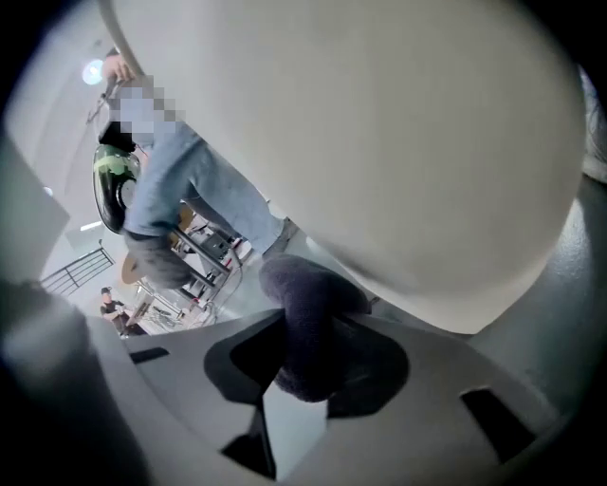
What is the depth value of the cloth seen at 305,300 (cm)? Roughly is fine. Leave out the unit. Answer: 10
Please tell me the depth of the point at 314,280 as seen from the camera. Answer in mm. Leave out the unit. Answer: 102
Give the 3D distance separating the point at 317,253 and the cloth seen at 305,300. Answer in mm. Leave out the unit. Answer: 319
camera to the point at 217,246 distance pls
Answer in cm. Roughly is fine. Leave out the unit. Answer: 187
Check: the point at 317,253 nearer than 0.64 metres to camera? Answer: Yes
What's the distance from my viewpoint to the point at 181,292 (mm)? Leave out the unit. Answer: 978
